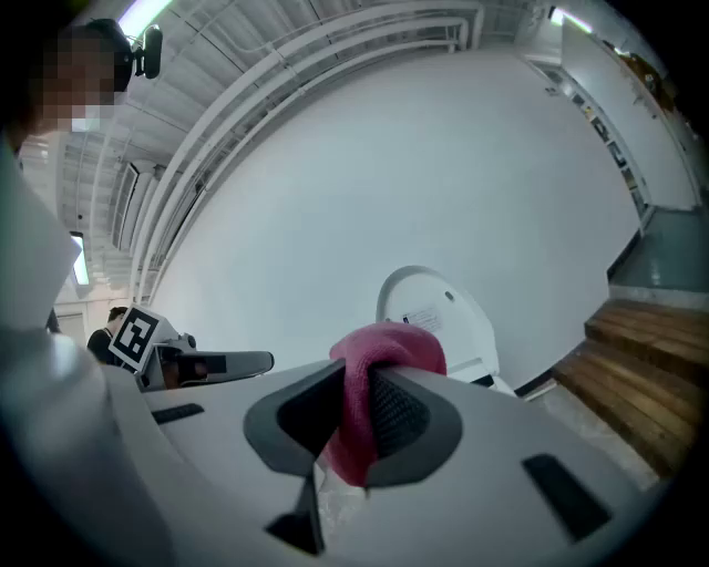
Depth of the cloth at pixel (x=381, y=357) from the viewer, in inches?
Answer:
3.8 inches
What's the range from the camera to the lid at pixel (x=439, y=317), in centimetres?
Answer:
60.4 centimetres
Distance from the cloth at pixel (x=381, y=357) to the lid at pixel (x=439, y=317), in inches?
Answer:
23.7 inches
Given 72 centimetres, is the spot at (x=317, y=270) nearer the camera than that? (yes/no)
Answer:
no
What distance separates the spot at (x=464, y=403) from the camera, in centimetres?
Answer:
4.9 centimetres
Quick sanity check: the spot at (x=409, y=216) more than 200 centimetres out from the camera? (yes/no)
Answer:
no
